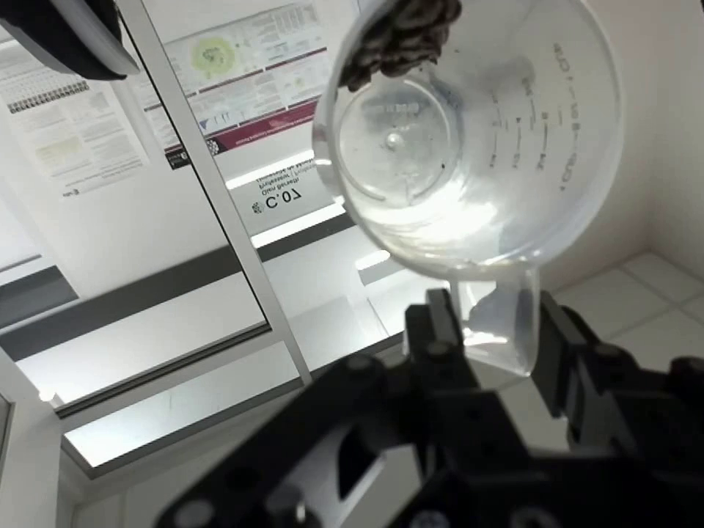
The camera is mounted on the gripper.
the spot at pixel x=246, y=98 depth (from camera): 2.34 m.
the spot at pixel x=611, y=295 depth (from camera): 2.91 m.
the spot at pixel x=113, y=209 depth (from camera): 2.48 m.
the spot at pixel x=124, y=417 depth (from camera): 3.07 m.
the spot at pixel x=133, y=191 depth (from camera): 2.45 m.
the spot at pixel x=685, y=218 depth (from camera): 2.71 m.
